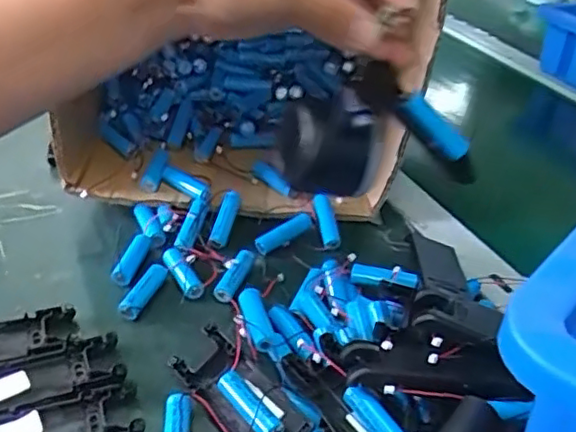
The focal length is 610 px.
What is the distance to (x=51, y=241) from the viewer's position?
0.504m

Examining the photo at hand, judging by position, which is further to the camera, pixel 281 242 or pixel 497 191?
pixel 497 191

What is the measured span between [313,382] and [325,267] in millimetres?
132

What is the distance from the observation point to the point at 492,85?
937mm

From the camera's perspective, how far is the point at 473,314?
0.360 metres

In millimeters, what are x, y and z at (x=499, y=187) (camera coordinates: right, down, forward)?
(375, -49, 1083)

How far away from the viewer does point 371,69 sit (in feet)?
1.168

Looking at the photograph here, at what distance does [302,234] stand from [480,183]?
27.85 inches

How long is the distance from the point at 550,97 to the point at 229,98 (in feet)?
1.428

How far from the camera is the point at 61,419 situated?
350 millimetres

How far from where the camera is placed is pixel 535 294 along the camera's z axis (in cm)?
19.4

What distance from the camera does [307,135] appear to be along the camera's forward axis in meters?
0.385

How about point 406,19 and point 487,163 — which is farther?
point 487,163

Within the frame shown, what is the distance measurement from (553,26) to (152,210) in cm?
56.2

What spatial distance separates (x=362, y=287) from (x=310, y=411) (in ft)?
0.379

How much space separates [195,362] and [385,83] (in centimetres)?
20.5

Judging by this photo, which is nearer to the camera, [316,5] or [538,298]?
[538,298]

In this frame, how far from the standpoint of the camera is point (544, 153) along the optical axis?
0.925 meters

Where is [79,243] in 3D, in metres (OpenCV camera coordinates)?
(-0.167, 0.023, 0.501)

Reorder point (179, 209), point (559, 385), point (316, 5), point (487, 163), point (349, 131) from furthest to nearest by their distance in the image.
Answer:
point (487, 163) > point (179, 209) > point (349, 131) > point (316, 5) > point (559, 385)

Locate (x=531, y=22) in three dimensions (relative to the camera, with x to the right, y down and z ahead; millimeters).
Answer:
(420, -329, 1086)

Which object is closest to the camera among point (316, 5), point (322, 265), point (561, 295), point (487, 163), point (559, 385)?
point (559, 385)

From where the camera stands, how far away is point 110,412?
0.354 m
